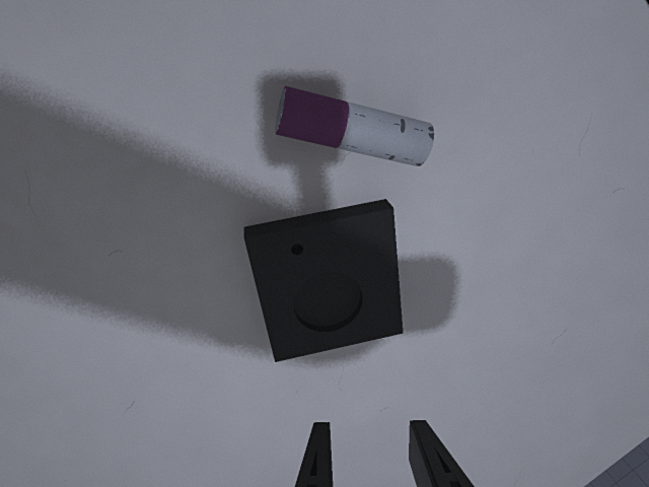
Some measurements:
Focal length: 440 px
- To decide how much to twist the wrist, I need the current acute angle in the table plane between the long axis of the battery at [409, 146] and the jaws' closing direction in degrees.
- 15 degrees
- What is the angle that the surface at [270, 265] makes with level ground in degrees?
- 0 degrees
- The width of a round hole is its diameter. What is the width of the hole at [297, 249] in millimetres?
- 6 mm
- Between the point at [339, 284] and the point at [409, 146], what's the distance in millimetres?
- 83 mm
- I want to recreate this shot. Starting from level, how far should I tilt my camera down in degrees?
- 63 degrees
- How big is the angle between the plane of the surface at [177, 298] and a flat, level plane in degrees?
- 0 degrees
